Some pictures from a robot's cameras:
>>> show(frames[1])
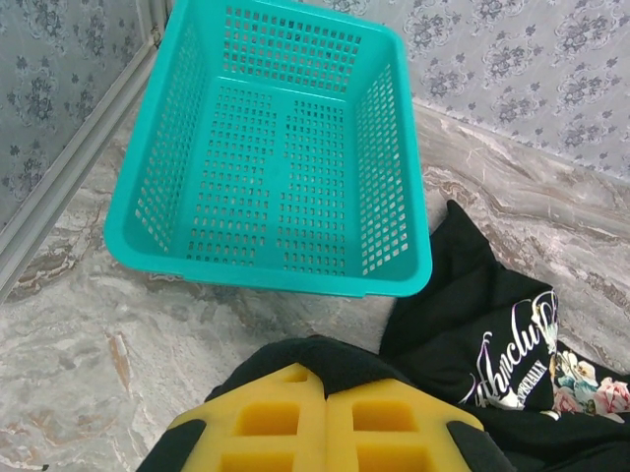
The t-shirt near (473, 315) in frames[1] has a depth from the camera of 40.8 centimeters.
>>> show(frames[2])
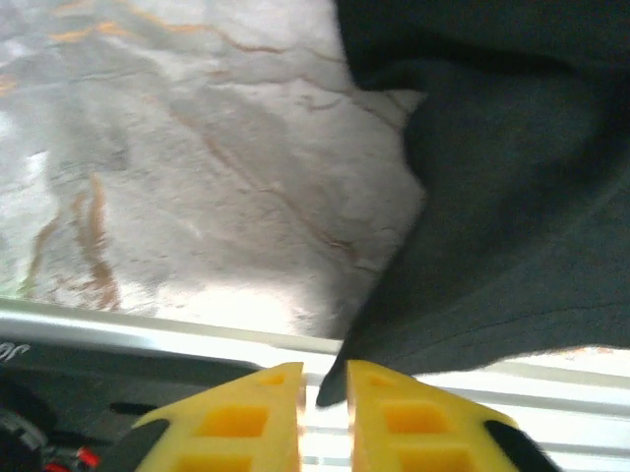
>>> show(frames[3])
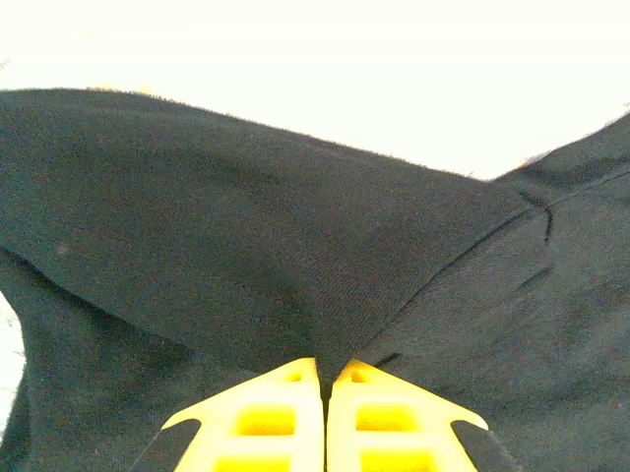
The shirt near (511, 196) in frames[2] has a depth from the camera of 11.0 centimeters.
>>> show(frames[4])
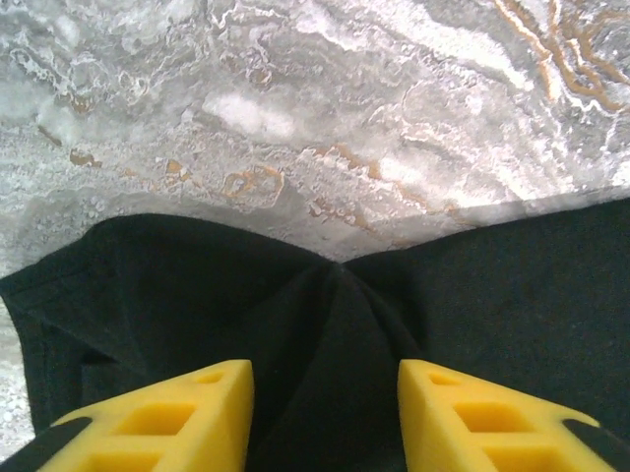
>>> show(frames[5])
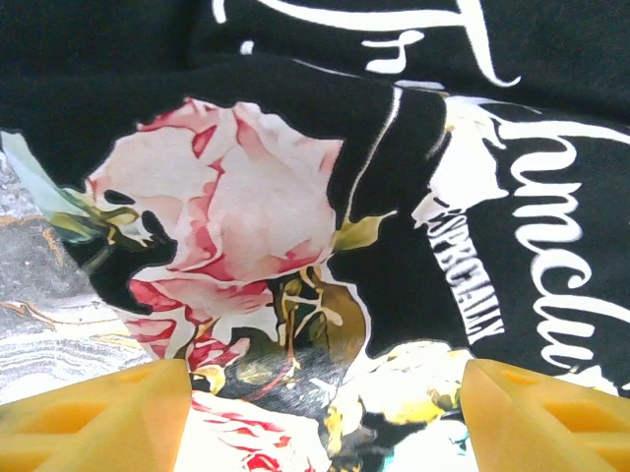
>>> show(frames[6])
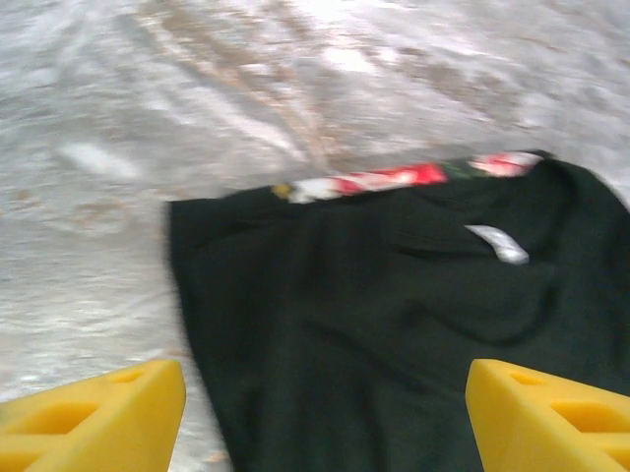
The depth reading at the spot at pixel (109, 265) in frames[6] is 16.8 centimeters.
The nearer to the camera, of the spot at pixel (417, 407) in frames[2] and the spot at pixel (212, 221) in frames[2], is the spot at pixel (417, 407) in frames[2].
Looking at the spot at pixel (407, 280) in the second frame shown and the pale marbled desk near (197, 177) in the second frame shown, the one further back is the spot at pixel (407, 280) in the second frame shown.
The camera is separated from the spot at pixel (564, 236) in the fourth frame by 14.1 centimeters.
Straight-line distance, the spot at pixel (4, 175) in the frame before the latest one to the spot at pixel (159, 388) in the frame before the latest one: 7.7 centimeters.
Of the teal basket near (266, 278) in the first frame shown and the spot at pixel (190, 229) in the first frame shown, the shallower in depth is the teal basket near (266, 278) in the first frame shown.
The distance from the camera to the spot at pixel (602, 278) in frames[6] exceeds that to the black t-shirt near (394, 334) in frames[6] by 6.6 centimeters.
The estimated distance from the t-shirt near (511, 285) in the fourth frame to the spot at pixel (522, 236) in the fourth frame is 1.8 centimeters.
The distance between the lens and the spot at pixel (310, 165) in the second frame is 9.9 centimeters.
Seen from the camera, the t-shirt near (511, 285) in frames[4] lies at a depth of 13.8 centimeters.
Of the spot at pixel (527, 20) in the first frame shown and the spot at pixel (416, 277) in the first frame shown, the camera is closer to the spot at pixel (416, 277) in the first frame shown.
